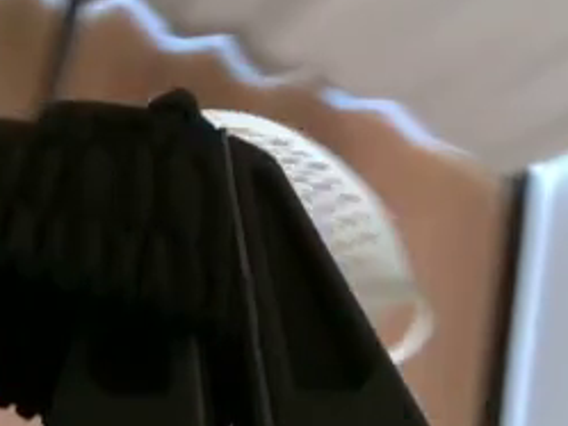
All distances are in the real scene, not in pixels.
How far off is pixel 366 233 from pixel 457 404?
1.703 ft

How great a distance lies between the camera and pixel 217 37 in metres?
1.44

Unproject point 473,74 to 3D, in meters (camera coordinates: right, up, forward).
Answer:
(0.325, 0.247, 1.387)

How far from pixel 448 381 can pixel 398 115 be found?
0.54 metres

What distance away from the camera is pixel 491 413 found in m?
1.49

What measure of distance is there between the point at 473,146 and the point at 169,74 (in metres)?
0.66

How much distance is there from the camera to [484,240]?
1652mm

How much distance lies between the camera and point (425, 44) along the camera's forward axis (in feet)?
4.36

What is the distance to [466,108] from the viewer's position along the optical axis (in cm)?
150.4

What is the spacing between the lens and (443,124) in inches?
62.33

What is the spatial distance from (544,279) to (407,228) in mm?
262

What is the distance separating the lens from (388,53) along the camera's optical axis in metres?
1.37

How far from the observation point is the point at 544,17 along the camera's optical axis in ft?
3.92

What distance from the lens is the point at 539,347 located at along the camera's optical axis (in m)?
1.45

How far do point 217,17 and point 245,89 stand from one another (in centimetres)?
17.5

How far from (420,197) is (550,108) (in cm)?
30.4

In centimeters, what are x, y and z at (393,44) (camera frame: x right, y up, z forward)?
(18.4, 29.6, 134.6)

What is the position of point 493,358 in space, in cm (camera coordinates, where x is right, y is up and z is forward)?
(39.3, -28.1, 153.9)
